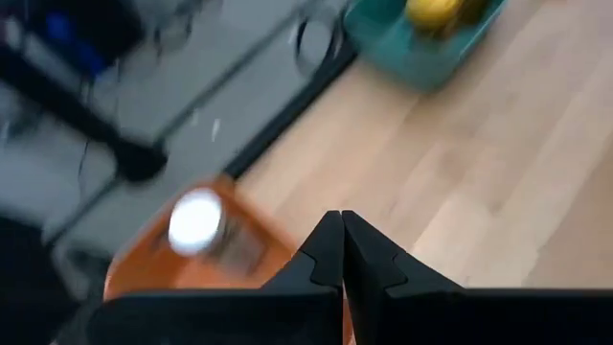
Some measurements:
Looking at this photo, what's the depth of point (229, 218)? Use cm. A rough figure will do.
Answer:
26
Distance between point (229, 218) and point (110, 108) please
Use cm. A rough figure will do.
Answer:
197
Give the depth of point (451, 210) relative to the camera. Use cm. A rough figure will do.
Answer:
32
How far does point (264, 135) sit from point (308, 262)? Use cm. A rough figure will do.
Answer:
33
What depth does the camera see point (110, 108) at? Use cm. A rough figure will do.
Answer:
183
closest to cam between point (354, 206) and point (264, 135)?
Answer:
point (354, 206)
